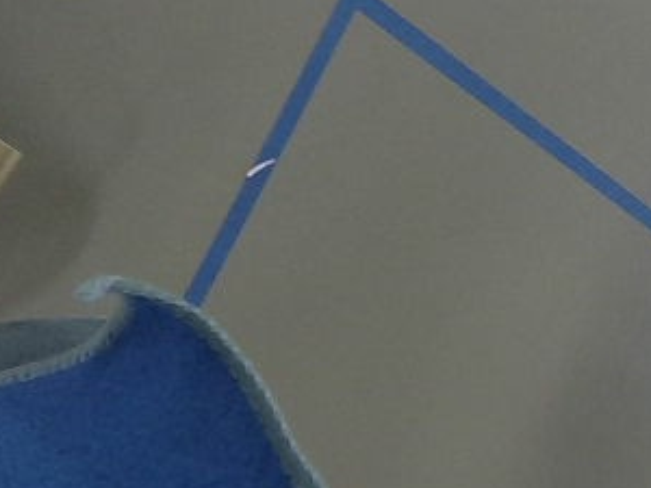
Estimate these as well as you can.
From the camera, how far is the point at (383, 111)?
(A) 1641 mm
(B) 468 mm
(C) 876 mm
B
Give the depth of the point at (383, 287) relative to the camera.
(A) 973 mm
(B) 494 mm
B
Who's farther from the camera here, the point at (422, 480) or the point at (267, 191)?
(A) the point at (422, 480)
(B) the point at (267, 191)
A
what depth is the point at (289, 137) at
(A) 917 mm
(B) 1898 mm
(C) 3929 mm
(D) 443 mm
D
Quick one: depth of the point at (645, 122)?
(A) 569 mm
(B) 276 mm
A
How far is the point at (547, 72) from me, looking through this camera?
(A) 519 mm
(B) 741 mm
A
